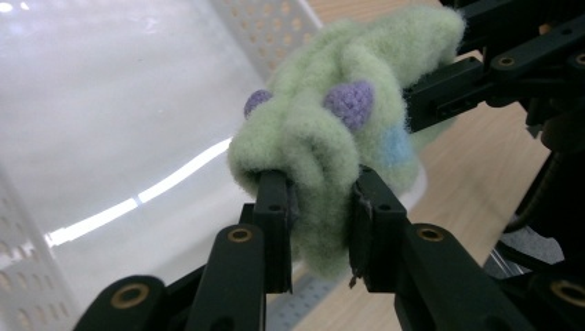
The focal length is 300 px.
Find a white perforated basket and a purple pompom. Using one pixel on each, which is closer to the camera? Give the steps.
White perforated basket: pixel (104, 58), depth ≈ 21.8 cm
Purple pompom: pixel (348, 101), depth ≈ 8.2 cm
Depths: 8.2 < 21.8
Answer: purple pompom
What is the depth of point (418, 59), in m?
0.117
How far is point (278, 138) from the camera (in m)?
0.086
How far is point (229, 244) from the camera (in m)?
0.064
